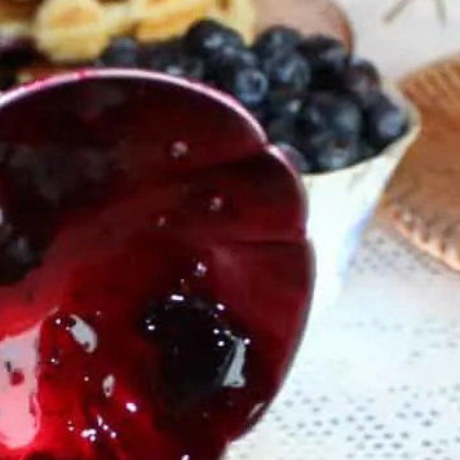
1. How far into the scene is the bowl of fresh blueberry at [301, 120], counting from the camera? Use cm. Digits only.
81.9
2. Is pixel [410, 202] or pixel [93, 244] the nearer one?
pixel [93, 244]
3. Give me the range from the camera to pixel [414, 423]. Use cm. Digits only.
80.9
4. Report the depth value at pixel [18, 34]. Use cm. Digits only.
88.4
